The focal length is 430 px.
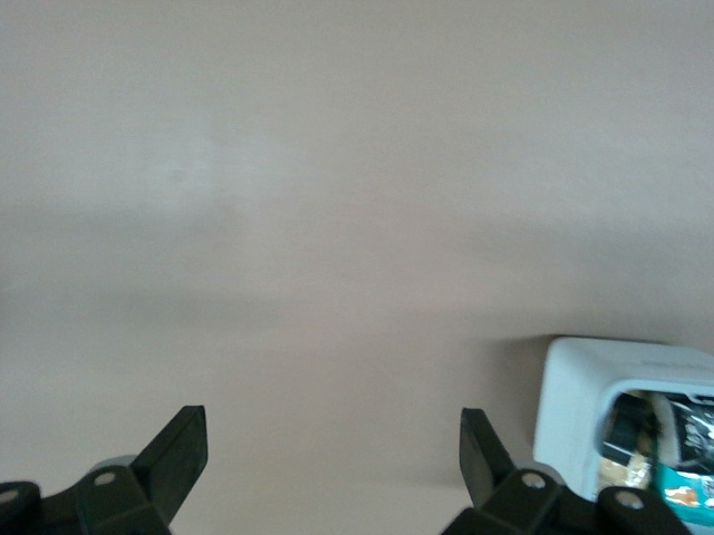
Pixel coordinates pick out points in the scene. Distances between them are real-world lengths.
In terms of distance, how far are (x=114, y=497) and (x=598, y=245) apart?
420 mm

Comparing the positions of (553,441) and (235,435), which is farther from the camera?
(235,435)

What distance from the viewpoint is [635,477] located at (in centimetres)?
33.1

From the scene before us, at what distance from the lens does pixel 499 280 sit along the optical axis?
0.412m

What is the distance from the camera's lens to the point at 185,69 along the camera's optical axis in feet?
1.292

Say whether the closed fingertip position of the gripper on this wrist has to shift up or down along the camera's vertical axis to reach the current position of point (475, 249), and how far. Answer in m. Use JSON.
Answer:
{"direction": "up", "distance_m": 0.084}

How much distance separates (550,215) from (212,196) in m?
0.319

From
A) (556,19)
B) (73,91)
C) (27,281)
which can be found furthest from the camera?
(27,281)

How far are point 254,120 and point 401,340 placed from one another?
0.821 ft

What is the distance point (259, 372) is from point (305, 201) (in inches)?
7.05

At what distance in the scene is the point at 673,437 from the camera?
1.009ft

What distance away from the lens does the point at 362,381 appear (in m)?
0.434

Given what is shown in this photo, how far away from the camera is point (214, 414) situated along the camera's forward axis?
0.447 m

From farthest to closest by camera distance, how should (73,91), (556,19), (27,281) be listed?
(27,281) → (73,91) → (556,19)

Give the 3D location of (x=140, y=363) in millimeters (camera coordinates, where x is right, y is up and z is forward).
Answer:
(-227, -94, 443)

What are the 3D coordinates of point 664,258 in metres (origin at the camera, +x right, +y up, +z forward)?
(0.284, 0.013, 0.401)

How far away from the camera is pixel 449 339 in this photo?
42.3 cm

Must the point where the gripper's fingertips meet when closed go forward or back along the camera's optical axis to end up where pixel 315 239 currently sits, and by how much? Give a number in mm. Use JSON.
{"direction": "forward", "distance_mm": 250}

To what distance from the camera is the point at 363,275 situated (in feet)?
1.371

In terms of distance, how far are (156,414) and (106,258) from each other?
169mm

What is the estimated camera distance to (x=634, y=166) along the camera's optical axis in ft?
1.276

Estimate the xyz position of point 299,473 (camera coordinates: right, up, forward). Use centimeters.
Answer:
(-6.4, -21.2, 45.3)

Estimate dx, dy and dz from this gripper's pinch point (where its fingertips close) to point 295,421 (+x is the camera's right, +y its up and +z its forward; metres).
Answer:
(-0.057, -0.092, 0.280)

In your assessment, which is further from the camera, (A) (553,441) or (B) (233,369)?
(B) (233,369)

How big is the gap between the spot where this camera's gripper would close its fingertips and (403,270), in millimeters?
264

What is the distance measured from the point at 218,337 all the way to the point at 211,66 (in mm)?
257
